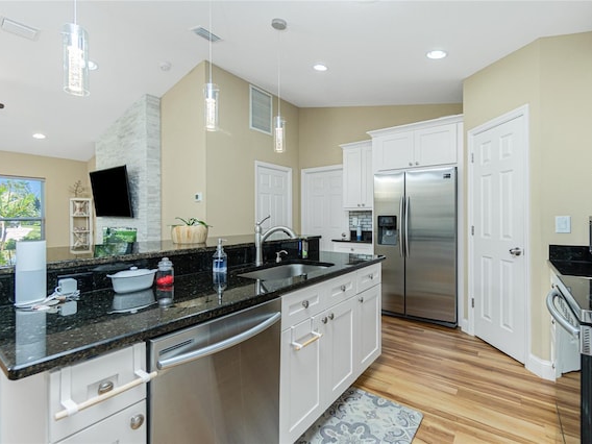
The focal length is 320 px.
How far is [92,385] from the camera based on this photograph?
0.86 m

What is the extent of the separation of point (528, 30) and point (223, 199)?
3.38m

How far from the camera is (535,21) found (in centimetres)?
237

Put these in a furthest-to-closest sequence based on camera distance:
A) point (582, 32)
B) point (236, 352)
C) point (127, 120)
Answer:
point (127, 120), point (582, 32), point (236, 352)

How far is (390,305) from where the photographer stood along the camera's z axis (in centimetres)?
392

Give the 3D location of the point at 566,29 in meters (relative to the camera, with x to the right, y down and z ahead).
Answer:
(2.03, -1.45, 2.42)

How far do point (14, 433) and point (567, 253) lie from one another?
3268 millimetres

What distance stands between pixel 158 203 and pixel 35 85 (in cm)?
215

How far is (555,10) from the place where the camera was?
7.30 ft

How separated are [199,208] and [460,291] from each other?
318cm

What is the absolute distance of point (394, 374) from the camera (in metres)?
2.53

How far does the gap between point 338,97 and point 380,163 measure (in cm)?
123

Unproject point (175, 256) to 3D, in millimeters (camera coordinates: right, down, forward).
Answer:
(-683, 198, 1787)

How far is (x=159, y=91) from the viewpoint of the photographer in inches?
175

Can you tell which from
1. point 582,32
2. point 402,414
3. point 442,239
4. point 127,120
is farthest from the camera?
point 127,120

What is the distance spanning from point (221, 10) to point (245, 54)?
76cm

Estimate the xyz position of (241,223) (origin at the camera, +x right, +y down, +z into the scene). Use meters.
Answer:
(-0.75, 0.02, 4.31)

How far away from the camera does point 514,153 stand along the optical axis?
109 inches

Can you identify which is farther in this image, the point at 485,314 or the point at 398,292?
the point at 398,292

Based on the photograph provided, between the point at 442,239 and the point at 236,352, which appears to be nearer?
the point at 236,352

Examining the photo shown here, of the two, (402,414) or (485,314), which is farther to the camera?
(485,314)

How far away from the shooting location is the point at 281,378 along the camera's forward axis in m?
1.51

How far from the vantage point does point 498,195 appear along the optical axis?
296 centimetres
